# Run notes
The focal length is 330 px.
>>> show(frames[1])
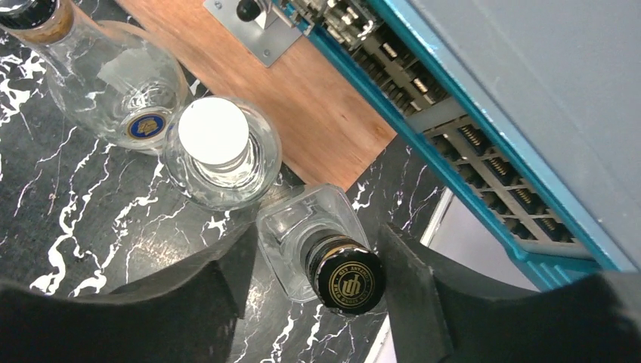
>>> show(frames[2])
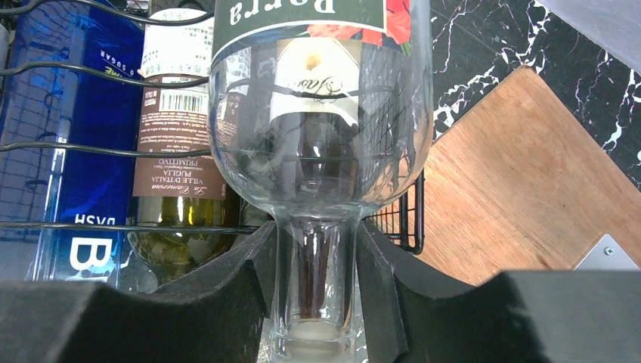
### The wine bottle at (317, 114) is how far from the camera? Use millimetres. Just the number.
101

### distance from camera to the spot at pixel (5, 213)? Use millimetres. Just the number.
198

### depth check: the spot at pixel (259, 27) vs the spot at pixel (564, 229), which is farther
spot at pixel (564, 229)

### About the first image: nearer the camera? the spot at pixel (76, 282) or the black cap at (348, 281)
black cap at (348, 281)

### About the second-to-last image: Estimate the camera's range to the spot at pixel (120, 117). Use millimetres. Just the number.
220

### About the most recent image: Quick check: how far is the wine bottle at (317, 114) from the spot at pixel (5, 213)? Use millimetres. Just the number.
218

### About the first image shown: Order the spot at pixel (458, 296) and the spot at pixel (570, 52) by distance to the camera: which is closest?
spot at pixel (458, 296)

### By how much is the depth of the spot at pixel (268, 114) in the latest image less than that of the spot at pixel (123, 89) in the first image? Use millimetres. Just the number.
105

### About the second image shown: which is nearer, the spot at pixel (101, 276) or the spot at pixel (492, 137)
spot at pixel (101, 276)

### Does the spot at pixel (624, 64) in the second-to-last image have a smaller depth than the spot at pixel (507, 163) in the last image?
Yes.

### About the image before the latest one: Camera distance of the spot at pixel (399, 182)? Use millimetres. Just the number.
441

